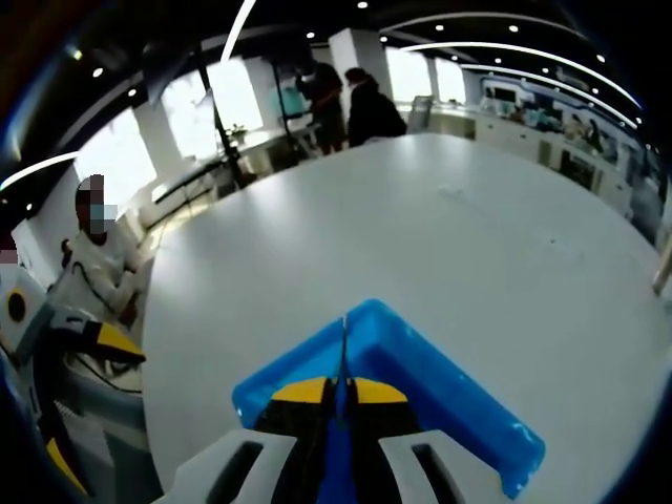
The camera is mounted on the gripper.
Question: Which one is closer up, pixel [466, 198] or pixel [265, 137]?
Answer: pixel [466, 198]

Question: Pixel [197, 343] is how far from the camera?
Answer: about 219 mm

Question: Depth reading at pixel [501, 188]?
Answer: about 374 mm

